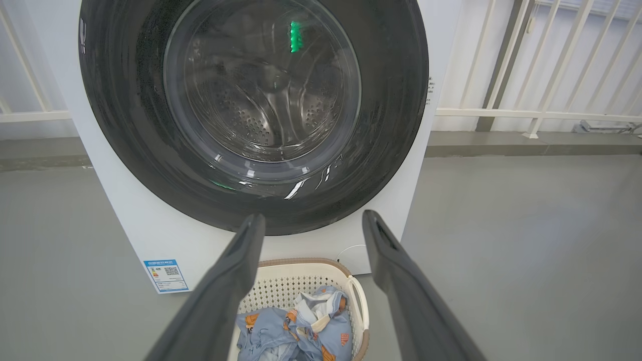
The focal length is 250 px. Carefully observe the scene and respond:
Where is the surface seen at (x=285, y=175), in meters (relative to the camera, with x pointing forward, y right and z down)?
(0.468, -0.065, 0.000)

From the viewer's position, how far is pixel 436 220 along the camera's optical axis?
2.777 ft

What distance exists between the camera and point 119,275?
2.006ft

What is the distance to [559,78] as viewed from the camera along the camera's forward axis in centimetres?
117.8

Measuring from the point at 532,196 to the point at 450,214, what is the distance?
1.397ft

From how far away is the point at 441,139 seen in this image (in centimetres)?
134.5

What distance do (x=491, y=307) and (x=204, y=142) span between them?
716 millimetres

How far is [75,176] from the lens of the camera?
1037 mm

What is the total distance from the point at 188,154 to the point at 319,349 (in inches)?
15.83

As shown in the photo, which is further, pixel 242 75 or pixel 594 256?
pixel 594 256

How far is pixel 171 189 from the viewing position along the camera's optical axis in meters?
0.40

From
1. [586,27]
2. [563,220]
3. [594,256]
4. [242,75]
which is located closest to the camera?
[242,75]

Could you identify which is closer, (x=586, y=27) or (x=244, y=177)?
(x=244, y=177)

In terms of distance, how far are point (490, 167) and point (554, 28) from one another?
0.71 metres

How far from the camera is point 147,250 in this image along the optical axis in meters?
0.49

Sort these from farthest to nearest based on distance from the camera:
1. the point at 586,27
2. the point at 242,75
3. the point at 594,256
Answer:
the point at 586,27
the point at 594,256
the point at 242,75

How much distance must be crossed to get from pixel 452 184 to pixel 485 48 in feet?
2.39

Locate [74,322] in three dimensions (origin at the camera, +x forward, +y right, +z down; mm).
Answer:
(501, -529, 316)

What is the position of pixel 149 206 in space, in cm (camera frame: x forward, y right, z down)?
(43.6, -30.5, 5.4)

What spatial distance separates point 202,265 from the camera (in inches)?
20.62

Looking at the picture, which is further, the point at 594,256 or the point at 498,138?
the point at 498,138

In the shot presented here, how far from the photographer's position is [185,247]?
494mm

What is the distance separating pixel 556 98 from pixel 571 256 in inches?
39.29
